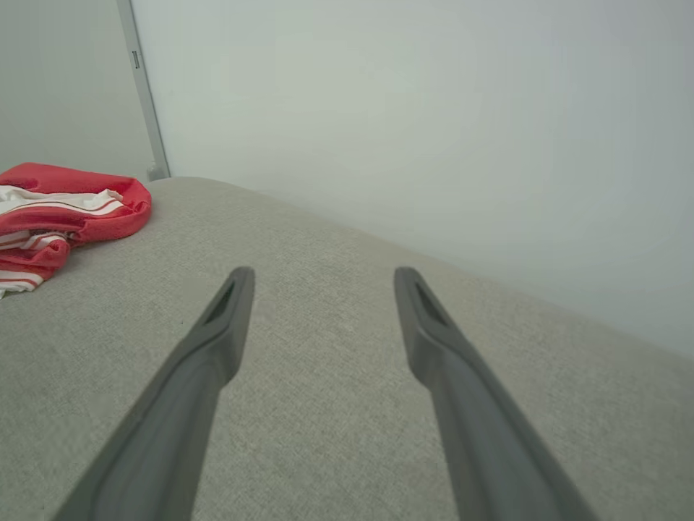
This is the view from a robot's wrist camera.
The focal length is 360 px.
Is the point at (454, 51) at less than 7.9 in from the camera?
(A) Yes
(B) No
(B)

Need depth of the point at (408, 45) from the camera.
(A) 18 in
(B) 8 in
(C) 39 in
(A)

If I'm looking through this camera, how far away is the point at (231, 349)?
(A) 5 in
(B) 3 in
(B)

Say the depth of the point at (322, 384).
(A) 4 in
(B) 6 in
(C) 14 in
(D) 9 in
(D)

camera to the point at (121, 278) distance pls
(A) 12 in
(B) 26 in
(A)

